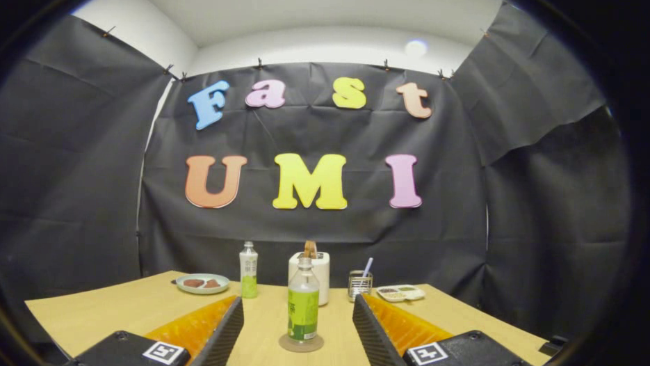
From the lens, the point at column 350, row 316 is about twenty inches away.
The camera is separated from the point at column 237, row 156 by forty inches.
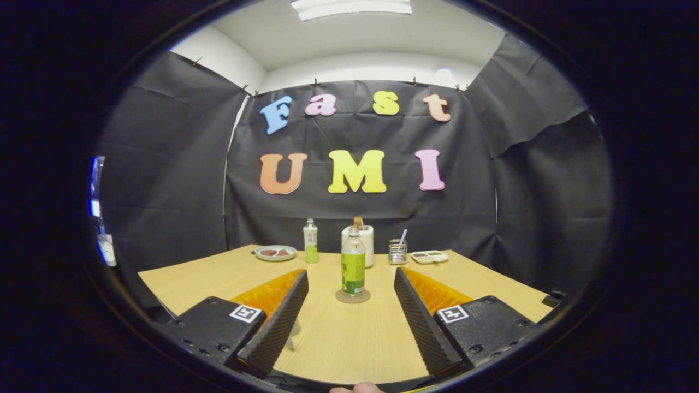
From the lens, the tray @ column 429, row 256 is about twenty-seven inches away.
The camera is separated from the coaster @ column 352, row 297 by fifteen inches.
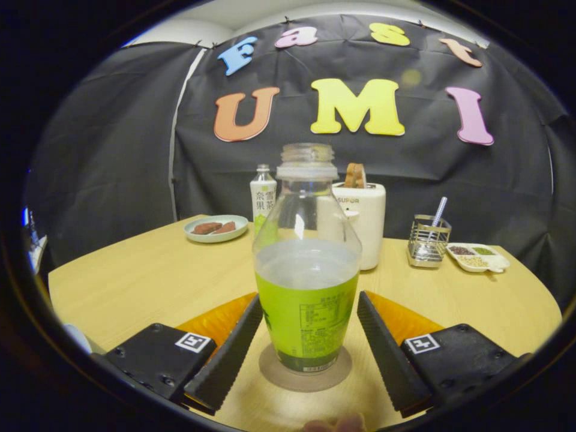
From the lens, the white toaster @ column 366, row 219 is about twelve inches away.
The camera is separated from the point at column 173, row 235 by twenty-three inches.
